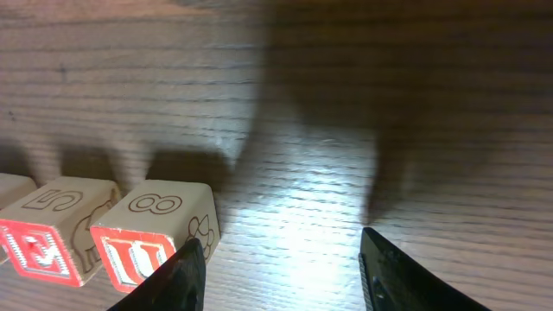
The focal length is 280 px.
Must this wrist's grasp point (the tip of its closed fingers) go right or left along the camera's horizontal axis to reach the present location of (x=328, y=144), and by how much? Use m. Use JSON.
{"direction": "right", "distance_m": 0.018}

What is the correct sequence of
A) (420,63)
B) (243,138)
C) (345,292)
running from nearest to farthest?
(420,63) → (243,138) → (345,292)

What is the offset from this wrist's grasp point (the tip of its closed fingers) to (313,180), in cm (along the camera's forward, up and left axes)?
(0.4, 2.6, -1.4)

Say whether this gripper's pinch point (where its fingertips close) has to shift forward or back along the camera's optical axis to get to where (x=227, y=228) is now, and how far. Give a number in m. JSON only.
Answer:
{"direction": "forward", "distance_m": 0.023}

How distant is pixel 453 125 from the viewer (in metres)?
0.082

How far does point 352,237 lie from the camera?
4.18 inches

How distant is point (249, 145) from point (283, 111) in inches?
0.70

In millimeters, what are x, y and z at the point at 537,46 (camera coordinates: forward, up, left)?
(70, 27, -66)

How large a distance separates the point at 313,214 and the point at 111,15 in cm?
9.6

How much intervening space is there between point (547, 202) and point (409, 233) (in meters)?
0.041

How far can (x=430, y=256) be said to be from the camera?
0.336 ft

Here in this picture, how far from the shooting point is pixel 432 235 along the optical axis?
0.099 meters

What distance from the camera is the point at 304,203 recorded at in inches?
4.11

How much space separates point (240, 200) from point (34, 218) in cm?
7.3

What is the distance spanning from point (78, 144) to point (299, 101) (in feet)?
0.308

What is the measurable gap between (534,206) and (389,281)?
57 millimetres

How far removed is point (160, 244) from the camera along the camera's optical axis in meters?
0.089

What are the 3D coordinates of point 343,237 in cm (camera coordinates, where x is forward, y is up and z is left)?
(10.7, -3.2, -2.7)

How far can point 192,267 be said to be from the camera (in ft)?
0.271

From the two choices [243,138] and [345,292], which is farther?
[345,292]

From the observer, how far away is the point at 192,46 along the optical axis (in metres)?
0.088

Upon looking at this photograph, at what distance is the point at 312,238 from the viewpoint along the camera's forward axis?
110 mm

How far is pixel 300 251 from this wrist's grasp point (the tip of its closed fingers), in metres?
0.023

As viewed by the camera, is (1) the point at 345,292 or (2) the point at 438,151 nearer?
(2) the point at 438,151

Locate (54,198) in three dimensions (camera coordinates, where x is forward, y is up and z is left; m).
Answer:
(0.109, -0.017, 0.086)

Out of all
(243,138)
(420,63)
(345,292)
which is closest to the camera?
(420,63)

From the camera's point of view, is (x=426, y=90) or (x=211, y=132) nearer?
(x=426, y=90)
